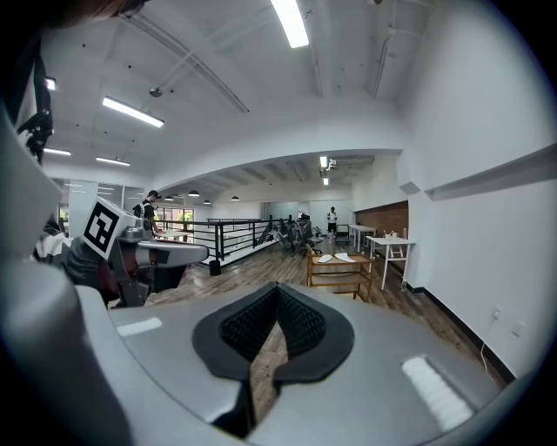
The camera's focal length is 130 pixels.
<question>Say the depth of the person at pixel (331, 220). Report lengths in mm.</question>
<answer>The camera is 5376 millimeters from the person at pixel (331, 220).</answer>
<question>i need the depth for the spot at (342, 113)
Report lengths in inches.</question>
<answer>I'd say 67.2 inches.</answer>
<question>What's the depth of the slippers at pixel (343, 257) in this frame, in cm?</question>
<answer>Around 131.0 centimeters.</answer>
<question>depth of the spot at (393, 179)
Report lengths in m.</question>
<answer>Roughly 2.150 meters.</answer>
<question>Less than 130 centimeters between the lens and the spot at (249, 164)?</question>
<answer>no</answer>
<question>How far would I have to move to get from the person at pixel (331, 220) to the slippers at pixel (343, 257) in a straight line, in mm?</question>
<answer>My estimate is 4359 millimeters.</answer>
